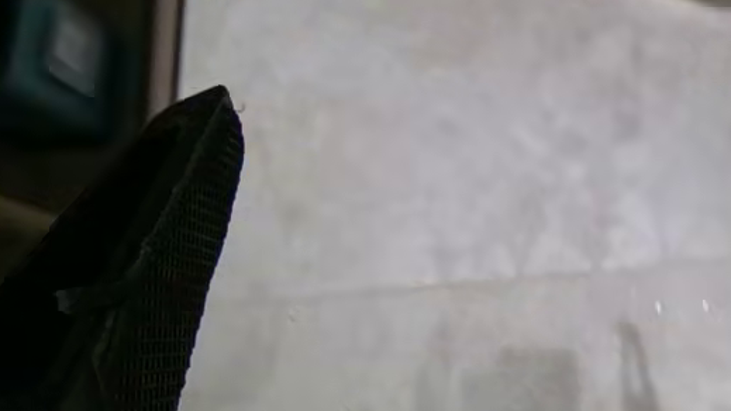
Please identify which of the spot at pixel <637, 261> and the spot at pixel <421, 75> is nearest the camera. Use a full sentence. Between the spot at pixel <637, 261> and the spot at pixel <421, 75>, the one more in the foreground is the spot at pixel <637, 261>.
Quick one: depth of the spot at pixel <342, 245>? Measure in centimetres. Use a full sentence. The spot at pixel <342, 245> has a depth from the camera of 71 cm.
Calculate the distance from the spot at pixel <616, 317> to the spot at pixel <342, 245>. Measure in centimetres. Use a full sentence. The spot at pixel <342, 245> lies at a distance from the spot at pixel <616, 317> of about 22 cm.
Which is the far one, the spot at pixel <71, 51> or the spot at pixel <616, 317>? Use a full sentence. Of the spot at pixel <71, 51> and the spot at pixel <616, 317>, the one farther from the camera is the spot at pixel <71, 51>.
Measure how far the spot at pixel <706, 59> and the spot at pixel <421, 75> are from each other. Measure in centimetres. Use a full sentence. As the crow flies, the spot at pixel <706, 59> to the spot at pixel <421, 75> is 22 cm.
